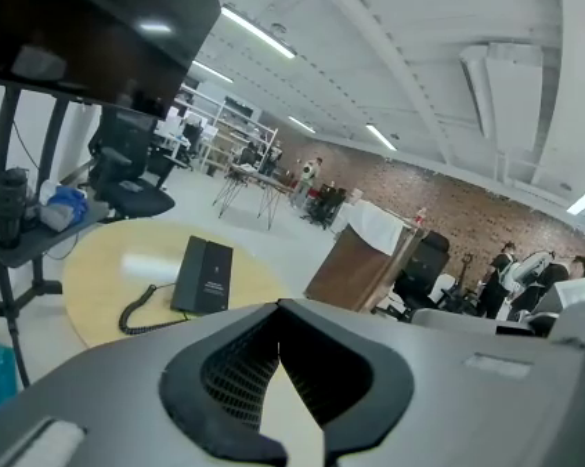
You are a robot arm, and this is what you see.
Does point (217,155) appear closer to the camera than point (127,37) in this picture? (yes/no)
no
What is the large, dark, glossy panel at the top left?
It is a large screen, such as a TV or monitor, on a stand.
i need the depth for the telephone seen at (202,277)
Around 0.42 m.
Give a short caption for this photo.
Tilted gripper view of a workshop-like office
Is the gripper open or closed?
Closed, or nearly so
